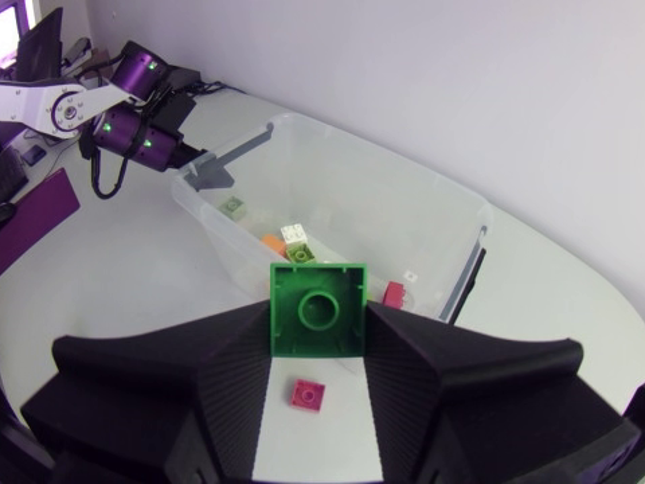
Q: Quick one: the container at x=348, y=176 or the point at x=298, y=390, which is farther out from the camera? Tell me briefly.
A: The container at x=348, y=176 is more distant.
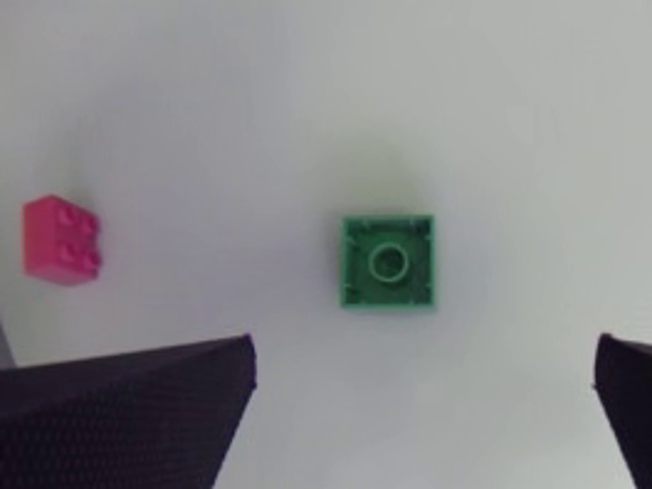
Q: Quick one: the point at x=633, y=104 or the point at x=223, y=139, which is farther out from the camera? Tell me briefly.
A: The point at x=223, y=139 is more distant.
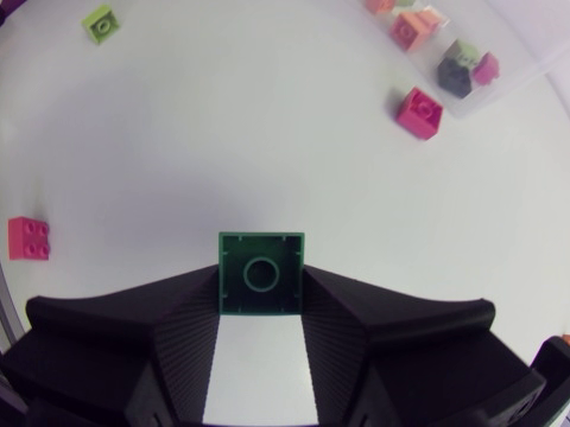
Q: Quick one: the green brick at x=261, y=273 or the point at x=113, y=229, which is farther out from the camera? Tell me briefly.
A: The point at x=113, y=229 is more distant.
